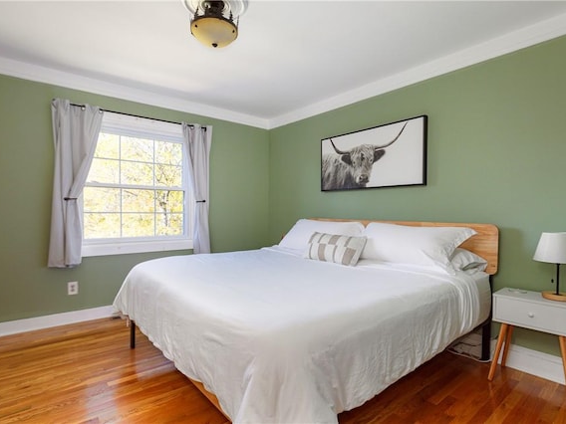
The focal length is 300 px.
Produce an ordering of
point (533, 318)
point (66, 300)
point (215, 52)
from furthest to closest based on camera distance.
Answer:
1. point (66, 300)
2. point (215, 52)
3. point (533, 318)

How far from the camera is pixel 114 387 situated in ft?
6.20

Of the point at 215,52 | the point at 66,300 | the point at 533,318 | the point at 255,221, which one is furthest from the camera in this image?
the point at 255,221

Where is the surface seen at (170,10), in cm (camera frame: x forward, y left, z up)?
(196, 73, 130)

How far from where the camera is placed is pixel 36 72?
2751 millimetres

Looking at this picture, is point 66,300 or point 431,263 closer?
point 431,263

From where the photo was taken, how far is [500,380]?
204 cm

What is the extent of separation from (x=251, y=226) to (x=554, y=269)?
3160 millimetres

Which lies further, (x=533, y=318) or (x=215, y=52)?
(x=215, y=52)

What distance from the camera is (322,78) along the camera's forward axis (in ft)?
9.77

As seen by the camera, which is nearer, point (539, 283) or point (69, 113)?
point (539, 283)

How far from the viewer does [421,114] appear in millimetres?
2786

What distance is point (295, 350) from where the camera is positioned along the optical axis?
3.65 ft

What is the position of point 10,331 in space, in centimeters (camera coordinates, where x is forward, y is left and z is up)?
(267, 242, -106)

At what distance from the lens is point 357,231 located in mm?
2888

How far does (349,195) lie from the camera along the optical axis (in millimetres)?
3388

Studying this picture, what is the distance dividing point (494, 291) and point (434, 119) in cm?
149

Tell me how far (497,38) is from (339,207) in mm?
1982

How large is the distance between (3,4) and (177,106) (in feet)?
5.76

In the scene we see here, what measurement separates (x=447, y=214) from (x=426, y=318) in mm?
1285

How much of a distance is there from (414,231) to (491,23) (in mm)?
1545

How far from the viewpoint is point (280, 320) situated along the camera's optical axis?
122cm

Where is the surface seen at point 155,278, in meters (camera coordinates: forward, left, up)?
(1.98, 0.83, -0.43)
